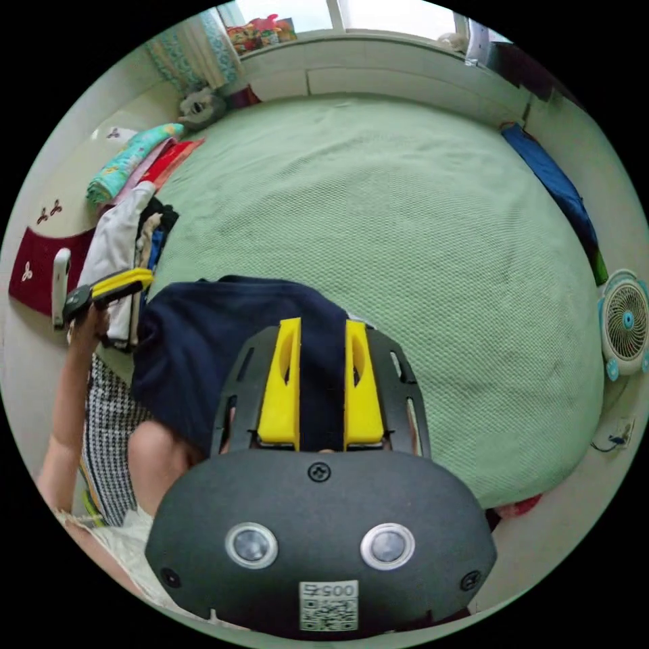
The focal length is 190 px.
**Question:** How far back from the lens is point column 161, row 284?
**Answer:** About 13.5 inches.

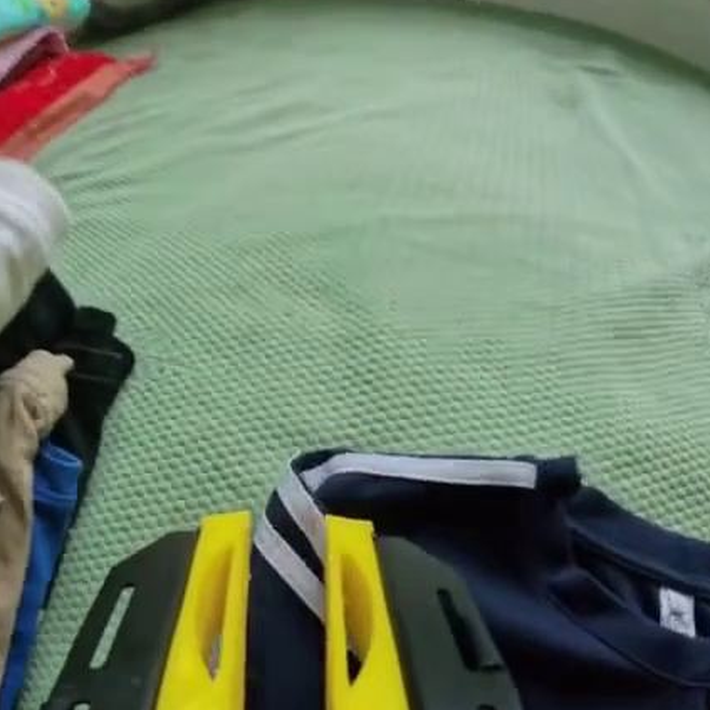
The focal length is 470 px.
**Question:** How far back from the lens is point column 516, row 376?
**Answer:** About 11.0 inches.

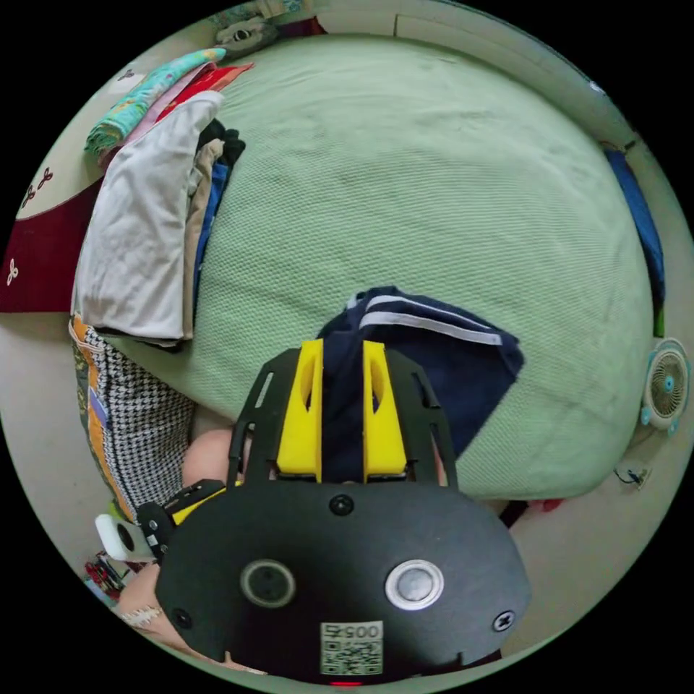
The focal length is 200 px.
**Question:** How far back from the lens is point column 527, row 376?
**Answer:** About 8.6 inches.

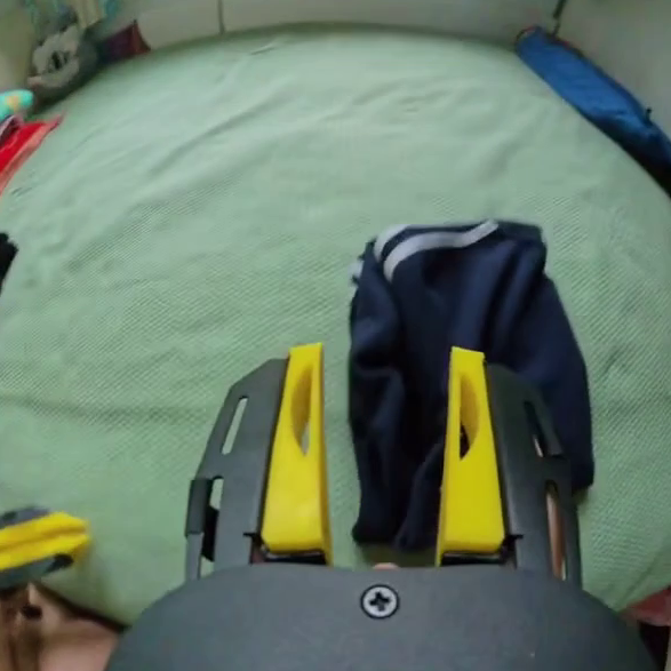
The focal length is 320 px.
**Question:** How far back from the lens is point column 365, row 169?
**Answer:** About 16.2 inches.

